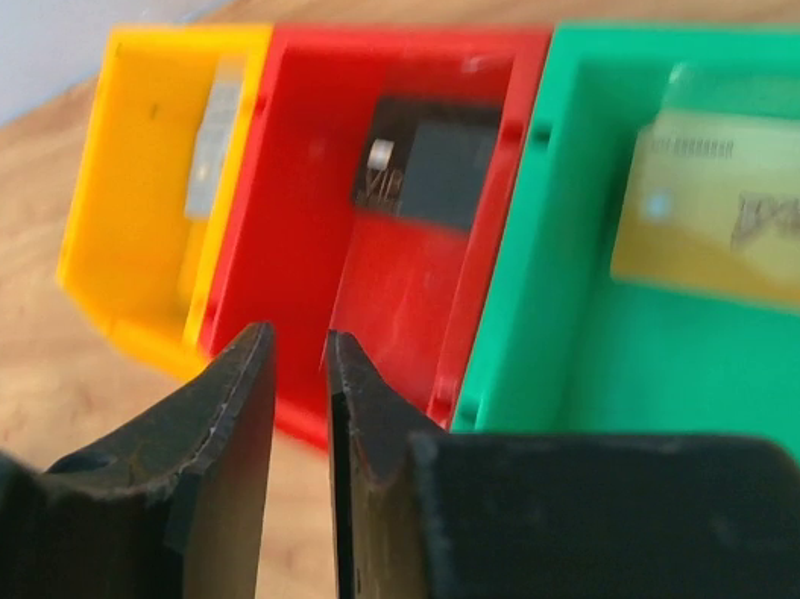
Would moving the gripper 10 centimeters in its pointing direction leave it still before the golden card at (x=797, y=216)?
No
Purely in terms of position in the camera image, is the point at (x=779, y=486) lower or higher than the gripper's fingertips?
Lower
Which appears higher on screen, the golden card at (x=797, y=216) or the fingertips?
The golden card at (x=797, y=216)
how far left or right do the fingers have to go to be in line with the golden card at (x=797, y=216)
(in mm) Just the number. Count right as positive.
+153
